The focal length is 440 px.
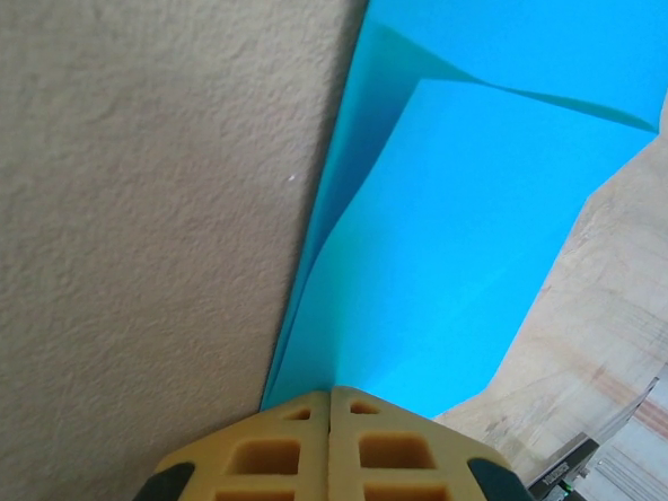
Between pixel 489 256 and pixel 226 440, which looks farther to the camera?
pixel 489 256

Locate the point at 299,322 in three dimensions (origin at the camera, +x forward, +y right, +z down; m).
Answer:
(0.075, -0.006, 0.012)

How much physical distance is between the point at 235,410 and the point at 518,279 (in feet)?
0.29

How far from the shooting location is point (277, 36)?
48mm

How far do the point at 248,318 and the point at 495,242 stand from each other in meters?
0.07

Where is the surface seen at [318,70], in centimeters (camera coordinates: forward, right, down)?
(5.4, -0.2, -2.2)

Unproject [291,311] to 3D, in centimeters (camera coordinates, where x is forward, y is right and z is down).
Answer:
(7.3, -0.7, 1.0)

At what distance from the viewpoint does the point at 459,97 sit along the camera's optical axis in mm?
73

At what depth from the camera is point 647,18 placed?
0.10 meters

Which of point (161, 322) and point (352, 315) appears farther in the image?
point (352, 315)

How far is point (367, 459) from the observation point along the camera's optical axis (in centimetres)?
7.3

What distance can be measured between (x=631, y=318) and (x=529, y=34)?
0.24m

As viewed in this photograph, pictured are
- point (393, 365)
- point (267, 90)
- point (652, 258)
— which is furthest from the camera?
point (652, 258)

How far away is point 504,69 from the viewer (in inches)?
3.03

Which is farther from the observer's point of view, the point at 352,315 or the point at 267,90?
the point at 352,315

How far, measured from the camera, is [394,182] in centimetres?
7.3

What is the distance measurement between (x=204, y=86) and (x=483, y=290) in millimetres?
91

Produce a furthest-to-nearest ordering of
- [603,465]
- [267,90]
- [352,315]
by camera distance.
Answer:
[603,465] > [352,315] > [267,90]

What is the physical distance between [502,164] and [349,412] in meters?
0.06

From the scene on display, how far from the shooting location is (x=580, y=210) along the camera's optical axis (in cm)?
12.8

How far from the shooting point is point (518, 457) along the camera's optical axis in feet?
0.88

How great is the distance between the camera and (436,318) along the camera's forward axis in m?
0.11

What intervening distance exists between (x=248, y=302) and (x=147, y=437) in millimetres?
27
